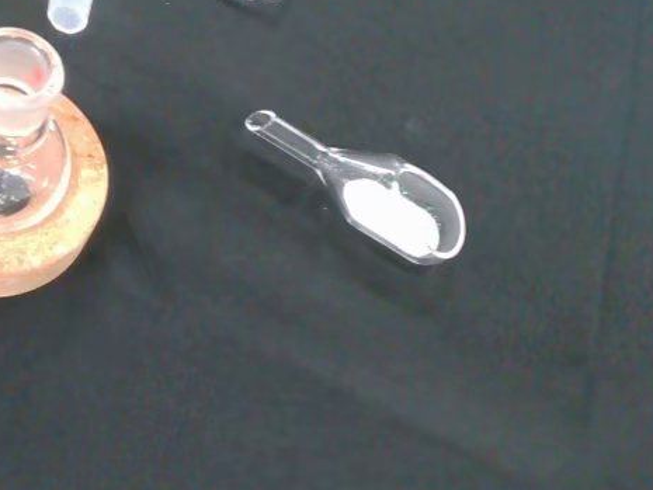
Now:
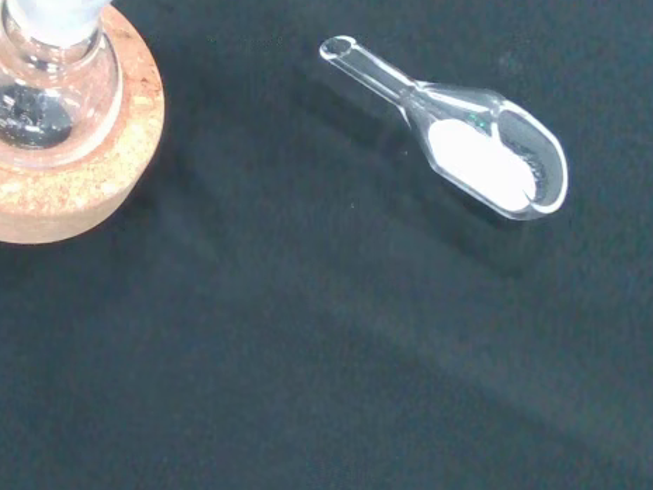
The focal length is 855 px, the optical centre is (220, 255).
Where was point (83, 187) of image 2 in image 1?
[38, 248]
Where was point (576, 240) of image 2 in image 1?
[477, 280]
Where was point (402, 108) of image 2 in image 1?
[318, 171]
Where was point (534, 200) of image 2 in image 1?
[435, 247]
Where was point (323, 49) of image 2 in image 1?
[248, 122]
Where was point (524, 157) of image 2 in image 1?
[427, 210]
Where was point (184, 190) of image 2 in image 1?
[129, 247]
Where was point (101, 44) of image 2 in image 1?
[51, 127]
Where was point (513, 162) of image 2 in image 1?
[417, 214]
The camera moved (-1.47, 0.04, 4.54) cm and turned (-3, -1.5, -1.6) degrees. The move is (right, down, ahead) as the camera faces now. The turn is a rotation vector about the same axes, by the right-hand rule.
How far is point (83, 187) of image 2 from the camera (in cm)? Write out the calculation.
Match in image 1: (38, 248)
Lens distortion: small
With the camera's turn undone = (38, 248) rotated by (3, 1.5, 1.6) degrees = (62, 199)
Shift in x = 62 - 83 = -21 px
Pixels from centre = 62 - 220 = -158 px
Depth = (focal length * move right - pixels from centre * move ahead) / shift = (855 * (-1.47) - (-158) * 4.54) / (-21) = (-1256.85 - (-717.32)) / (-21) = -539.53 / (-21) = 25.7 cm
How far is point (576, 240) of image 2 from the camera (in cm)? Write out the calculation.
Match in image 1: (477, 280)
Lens distortion: small
With the camera's turn undone = (477, 280) rotated by (3, 1.5, 1.6) degrees = (501, 243)
Shift in x = 501 - 576 = -75 px
Pixels from centre = 501 - 220 = 281 px
Depth = (focal length * move right - pixels from centre * move ahead) / shift = (855 * (-1.47) - 281 * 4.54) / (-75) = (-1256.85 - 1275.74) / (-75) = -2532.59 / (-75) = 33.8 cm
